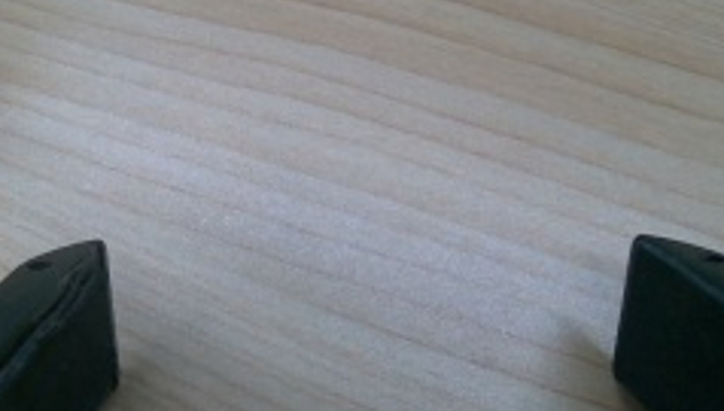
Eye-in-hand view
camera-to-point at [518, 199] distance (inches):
4.8
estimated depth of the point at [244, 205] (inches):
4.6
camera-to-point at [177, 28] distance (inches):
5.4
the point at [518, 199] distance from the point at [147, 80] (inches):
2.9
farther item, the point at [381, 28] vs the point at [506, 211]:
point at [381, 28]
